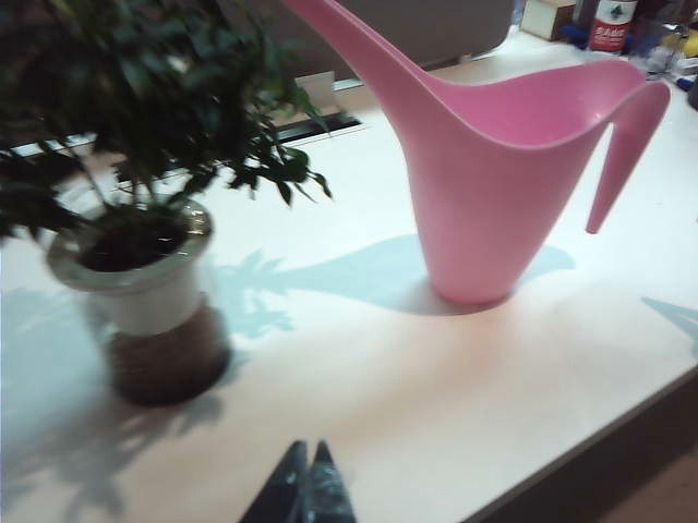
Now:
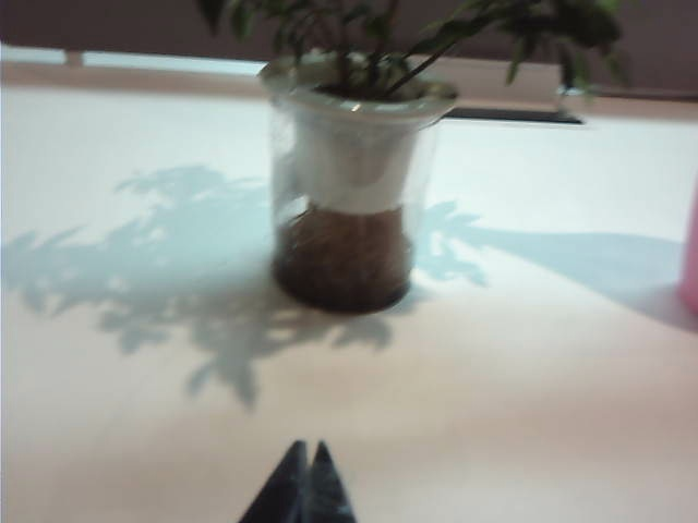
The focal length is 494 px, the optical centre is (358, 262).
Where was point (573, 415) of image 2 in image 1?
[362, 421]
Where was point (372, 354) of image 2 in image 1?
[211, 428]
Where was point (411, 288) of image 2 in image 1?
[233, 355]
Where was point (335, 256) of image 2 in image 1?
[157, 366]
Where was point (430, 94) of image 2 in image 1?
[191, 234]
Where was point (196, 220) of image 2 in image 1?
[27, 354]
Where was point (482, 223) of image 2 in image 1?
[284, 266]
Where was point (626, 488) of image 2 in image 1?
[398, 463]
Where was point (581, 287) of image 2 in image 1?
[363, 303]
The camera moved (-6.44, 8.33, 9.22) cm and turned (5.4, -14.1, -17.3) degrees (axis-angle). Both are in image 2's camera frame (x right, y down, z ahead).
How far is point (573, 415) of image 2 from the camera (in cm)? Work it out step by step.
Same point in image 1: (362, 421)
Lens distortion: small
Corrected for the turn = (362, 421) rotated by (-5.4, 14.1, 17.3) degrees = (428, 490)
Parallax in x = 428 - 573 = -145 px
Pixels from centre = 428 - 358 = 70 px
Depth = (focal length * move right - pixels from centre * move ahead) / parallax = (494 * (-6.44) - 70 * 9.22) / (-145) = (-3181.36 - 645.4) / (-145) = -3826.76 / (-145) = 26.4 cm
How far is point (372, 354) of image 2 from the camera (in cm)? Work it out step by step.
Same point in image 1: (211, 428)
Lens distortion: small
Corrected for the turn = (211, 428) rotated by (-5.4, 14.1, 17.3) degrees = (284, 438)
Parallax in x = 284 - 372 = -88 px
Pixels from centre = 284 - 358 = -74 px
Depth = (focal length * move right - pixels from centre * move ahead) / parallax = (494 * (-6.44) - (-74) * 9.22) / (-88) = (-3181.36 - (-682.28)) / (-88) = -2499.08 / (-88) = 28.4 cm
